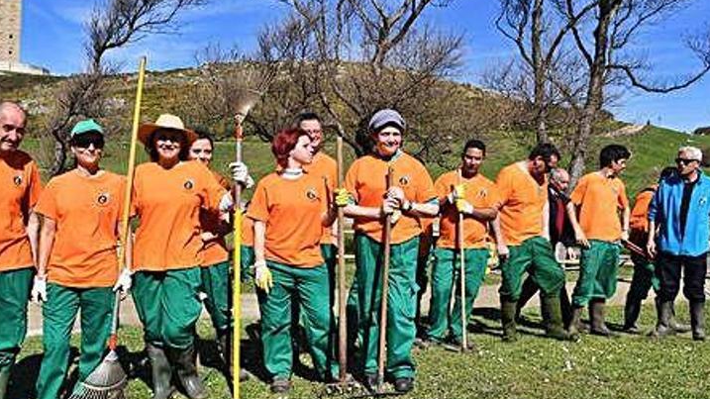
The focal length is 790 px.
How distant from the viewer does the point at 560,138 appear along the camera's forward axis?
788 inches

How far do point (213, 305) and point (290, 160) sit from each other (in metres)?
1.51

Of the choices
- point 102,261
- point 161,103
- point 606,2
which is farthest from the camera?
point 161,103

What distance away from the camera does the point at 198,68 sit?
22.5m

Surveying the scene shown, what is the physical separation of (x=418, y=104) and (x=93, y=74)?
10489 millimetres

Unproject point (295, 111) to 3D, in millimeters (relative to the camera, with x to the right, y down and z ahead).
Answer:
(-1409, -2089, 18600)

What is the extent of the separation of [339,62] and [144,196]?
12827 mm

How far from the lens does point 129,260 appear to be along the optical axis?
18.0 ft

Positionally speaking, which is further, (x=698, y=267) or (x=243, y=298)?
(x=243, y=298)

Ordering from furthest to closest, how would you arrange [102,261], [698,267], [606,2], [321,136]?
[606,2]
[698,267]
[321,136]
[102,261]

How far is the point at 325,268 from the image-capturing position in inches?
236

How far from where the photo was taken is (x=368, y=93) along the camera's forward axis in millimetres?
16909

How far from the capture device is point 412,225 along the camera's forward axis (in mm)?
6085

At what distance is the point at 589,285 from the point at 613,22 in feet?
34.0

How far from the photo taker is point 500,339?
8.35 metres

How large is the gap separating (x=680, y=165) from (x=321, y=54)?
10985 mm

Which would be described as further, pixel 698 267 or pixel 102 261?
pixel 698 267

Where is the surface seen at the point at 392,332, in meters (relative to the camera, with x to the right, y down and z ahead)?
(0.29, 1.01, 5.96)

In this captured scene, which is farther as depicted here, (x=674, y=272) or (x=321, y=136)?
(x=674, y=272)

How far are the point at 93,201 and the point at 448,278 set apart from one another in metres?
3.62

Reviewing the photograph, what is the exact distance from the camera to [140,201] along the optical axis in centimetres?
550

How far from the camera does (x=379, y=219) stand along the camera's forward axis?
5.90m

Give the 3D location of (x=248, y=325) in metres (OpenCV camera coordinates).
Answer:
(-1.20, 1.41, 8.80)
